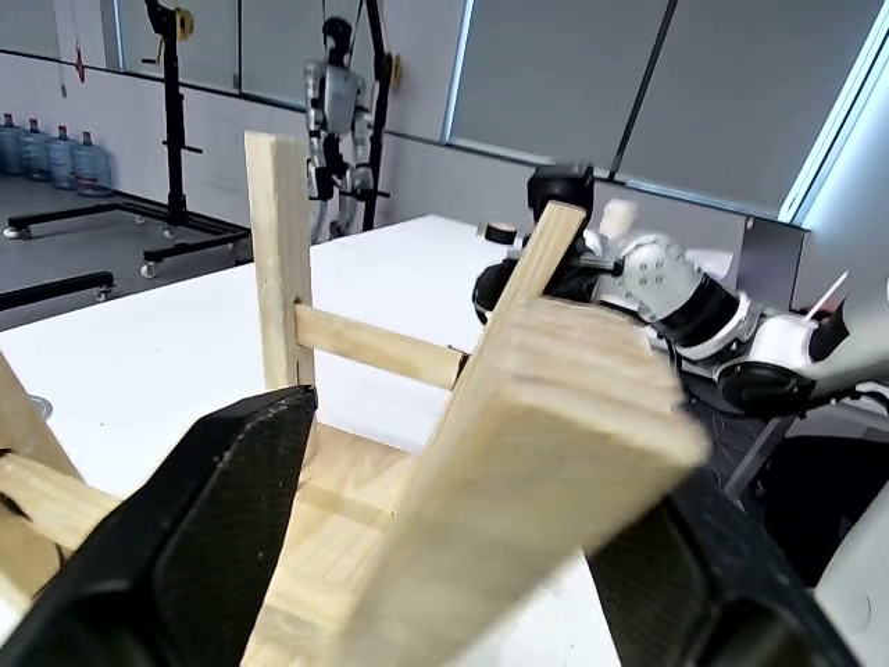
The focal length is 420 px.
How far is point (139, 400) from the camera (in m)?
0.372
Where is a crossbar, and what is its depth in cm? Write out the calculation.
Position in the image: (375, 348)
Edges: (370, 365), (381, 328)
Span in the image = √((381 - 370)² + (365 - 328)²) = 39 px
Physical span ≈ 2.5 cm
Depth = focal length · physical span / span in the image = 420 · 2.5 / 39 = 26.9 cm
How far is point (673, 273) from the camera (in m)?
0.360
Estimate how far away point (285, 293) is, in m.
0.249
